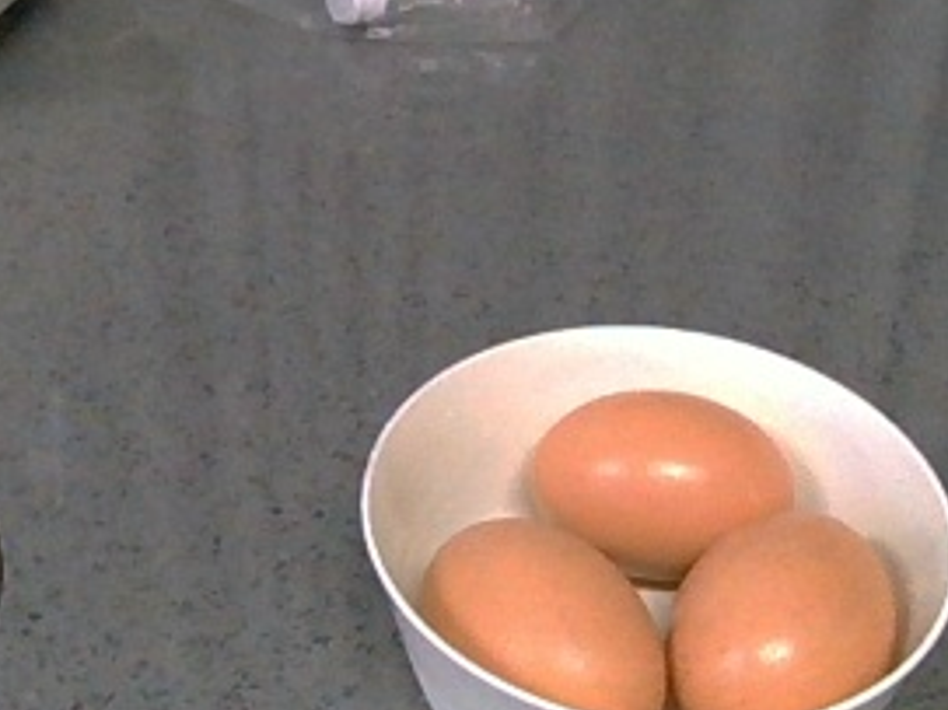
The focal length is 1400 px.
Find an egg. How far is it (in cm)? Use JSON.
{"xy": [519, 596], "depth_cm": 26.5}
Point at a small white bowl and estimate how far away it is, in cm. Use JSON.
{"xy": [449, 456], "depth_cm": 31.0}
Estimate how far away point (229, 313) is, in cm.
41.8
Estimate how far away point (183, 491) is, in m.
0.349
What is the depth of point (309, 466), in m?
0.357
